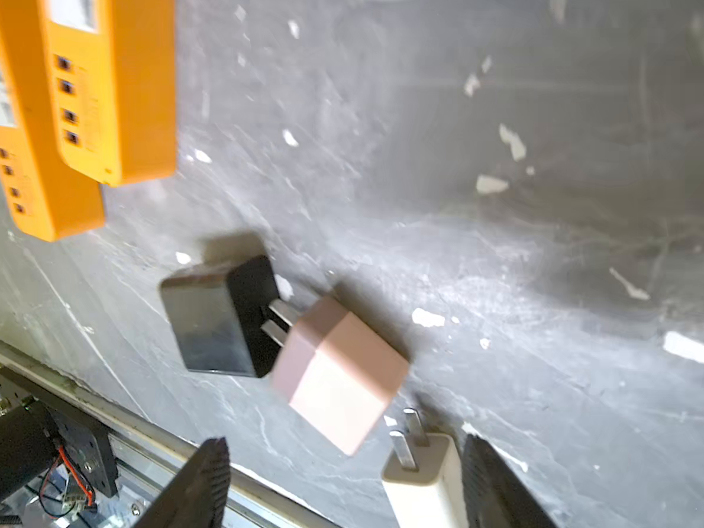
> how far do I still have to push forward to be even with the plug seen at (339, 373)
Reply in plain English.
Approximately 4.6 cm.
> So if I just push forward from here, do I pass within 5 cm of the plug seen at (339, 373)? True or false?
true
